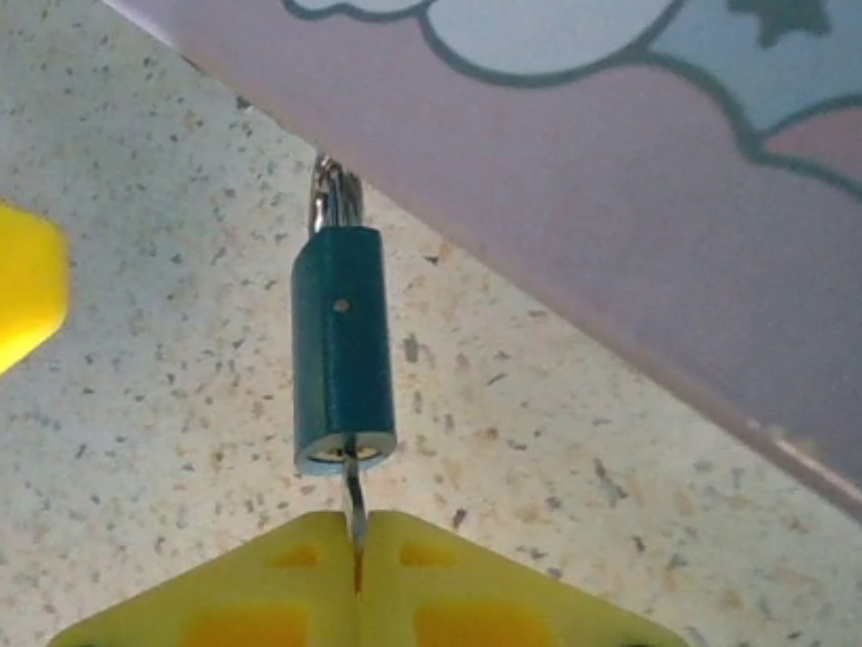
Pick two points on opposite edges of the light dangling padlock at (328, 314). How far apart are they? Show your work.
True span ~ 1.1 cm
Opposite edges: (292, 315), (385, 314)
Span in the image = sqrt((385 - 292)**2 + (315 - 314)**2) = 93 px
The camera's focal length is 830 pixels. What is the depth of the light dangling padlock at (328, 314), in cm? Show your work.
Depth = focal length * true span / span in the image = 830 * 1.1 / 93 = 9.8 cm
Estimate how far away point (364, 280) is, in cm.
9.4
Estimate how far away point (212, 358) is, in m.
0.176
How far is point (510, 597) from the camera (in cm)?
7.1
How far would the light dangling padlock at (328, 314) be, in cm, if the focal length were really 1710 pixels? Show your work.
Depth = focal length * true span / span in the image = 1710 * 1.1 / 93 = 20.2 cm
